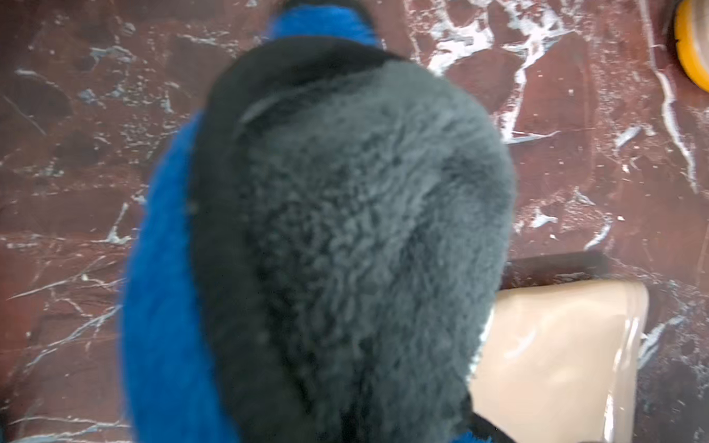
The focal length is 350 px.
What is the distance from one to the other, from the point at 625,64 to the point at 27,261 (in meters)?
0.436

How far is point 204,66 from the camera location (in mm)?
197

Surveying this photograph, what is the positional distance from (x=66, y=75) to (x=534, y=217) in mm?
309

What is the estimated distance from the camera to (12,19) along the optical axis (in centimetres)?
17.2

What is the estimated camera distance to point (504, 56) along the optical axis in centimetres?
25.2

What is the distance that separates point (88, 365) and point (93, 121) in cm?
12.0

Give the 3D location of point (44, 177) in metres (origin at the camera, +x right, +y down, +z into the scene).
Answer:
(-0.157, -0.022, 0.181)

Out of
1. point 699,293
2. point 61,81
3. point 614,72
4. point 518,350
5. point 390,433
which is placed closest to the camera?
point 390,433

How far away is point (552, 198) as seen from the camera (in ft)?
0.897

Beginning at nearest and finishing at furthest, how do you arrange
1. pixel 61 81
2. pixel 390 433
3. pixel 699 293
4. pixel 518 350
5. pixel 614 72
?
pixel 390 433, pixel 61 81, pixel 518 350, pixel 614 72, pixel 699 293

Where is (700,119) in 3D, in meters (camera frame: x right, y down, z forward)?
(0.331, -0.092, 0.318)

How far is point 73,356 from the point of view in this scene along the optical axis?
192 mm

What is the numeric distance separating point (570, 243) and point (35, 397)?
1.162 ft

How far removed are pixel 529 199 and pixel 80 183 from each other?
290 mm

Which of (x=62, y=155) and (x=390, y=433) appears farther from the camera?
(x=62, y=155)

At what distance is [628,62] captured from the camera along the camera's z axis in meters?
0.288

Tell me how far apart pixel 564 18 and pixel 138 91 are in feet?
1.013

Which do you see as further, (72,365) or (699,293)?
(699,293)

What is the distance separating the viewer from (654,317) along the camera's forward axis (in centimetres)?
31.4

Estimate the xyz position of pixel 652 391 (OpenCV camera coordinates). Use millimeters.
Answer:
(268, 141, 318)

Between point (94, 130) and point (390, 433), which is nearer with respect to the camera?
point (390, 433)

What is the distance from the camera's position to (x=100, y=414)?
0.197 meters

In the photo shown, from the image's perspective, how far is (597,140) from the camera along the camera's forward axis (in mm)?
283
